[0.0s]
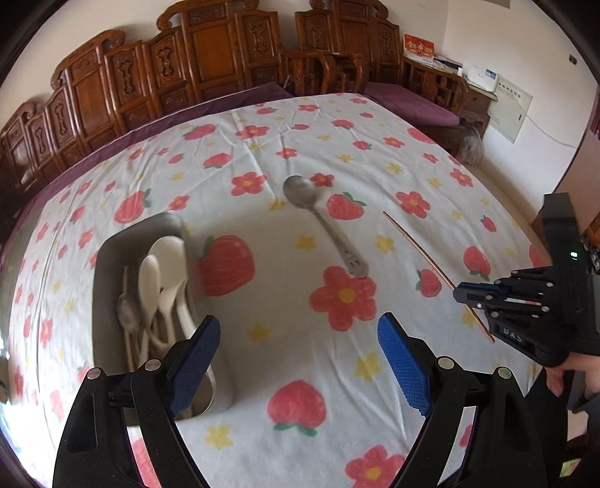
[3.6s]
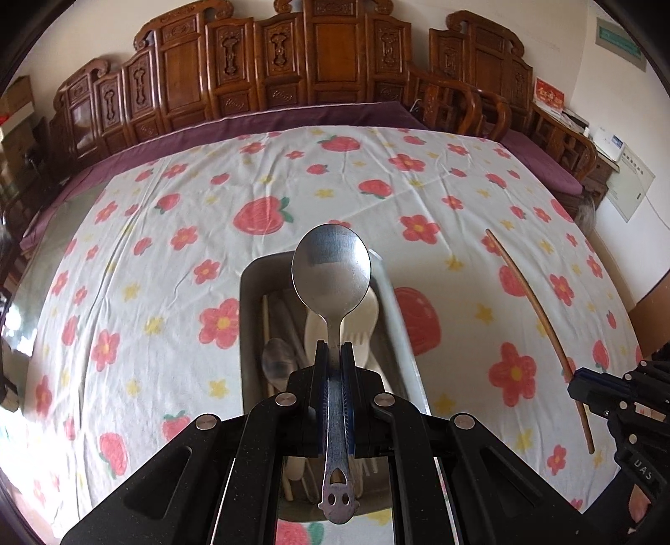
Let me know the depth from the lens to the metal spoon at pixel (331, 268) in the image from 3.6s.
14 cm, roughly.
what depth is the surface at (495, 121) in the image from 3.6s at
Roughly 66 cm from the viewpoint.
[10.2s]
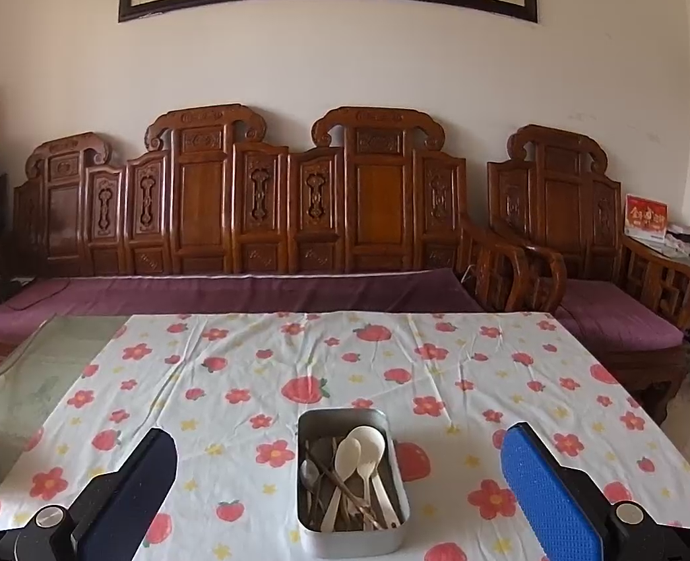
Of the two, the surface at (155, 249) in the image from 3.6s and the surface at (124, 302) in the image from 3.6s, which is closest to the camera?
The surface at (124, 302) in the image from 3.6s is in front.
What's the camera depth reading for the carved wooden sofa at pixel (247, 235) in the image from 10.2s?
Estimated at 154 cm.
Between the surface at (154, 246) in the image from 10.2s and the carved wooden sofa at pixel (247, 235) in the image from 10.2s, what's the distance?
About 40 cm, straight-line.
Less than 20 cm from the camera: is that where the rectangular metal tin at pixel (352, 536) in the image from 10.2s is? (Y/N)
N.
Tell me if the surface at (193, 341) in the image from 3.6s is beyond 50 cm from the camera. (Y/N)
N.
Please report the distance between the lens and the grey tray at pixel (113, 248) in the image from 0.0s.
That's 21 cm.
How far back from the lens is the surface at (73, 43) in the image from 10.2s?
Estimated at 133 cm.
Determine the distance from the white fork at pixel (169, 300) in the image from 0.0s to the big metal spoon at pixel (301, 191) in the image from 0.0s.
20 cm or so.
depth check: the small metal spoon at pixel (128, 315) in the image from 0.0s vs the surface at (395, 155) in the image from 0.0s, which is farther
The farther one is the surface at (395, 155) in the image from 0.0s.
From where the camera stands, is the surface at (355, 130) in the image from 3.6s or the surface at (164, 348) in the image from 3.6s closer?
Pretty sure it's the surface at (164, 348) in the image from 3.6s.
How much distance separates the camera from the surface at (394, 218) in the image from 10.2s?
I'd estimate 156 cm.
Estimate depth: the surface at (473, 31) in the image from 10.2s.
Its depth is about 141 cm.
